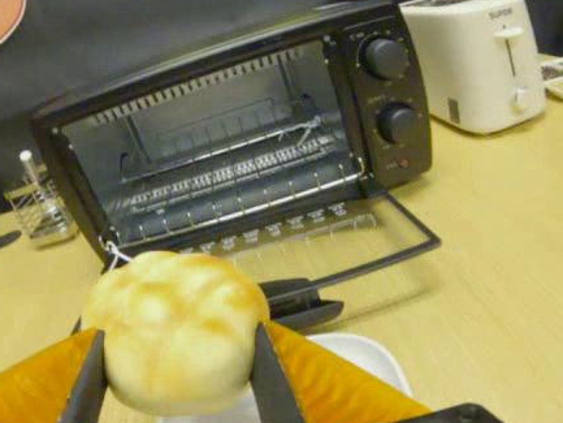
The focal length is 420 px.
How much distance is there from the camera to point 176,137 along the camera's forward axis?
1.802 feet

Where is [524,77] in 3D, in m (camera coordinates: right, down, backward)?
(0.295, -0.159, -0.400)

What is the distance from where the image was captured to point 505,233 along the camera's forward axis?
0.31 m

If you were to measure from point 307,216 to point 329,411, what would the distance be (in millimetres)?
325

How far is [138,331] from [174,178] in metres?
0.36

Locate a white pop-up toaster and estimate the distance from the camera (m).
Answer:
[480, 61], 0.387 m

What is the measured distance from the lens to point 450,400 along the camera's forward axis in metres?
0.20

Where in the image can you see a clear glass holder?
(42, 207)

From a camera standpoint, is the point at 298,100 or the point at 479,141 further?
the point at 298,100

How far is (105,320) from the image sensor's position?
0.14 metres

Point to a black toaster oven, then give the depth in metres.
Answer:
(235, 126), 0.557 metres

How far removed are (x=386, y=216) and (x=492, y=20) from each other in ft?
0.88

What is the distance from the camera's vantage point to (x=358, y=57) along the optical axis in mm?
319

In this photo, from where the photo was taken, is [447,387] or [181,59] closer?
[447,387]

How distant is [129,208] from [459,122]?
396mm

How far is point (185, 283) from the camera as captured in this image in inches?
5.73

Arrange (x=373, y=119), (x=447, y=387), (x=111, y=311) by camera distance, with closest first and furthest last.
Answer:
(x=111, y=311) → (x=447, y=387) → (x=373, y=119)

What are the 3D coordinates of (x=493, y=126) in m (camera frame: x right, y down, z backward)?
(0.253, -0.100, -0.432)

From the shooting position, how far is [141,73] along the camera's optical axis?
303 millimetres

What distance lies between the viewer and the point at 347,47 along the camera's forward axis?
314 mm
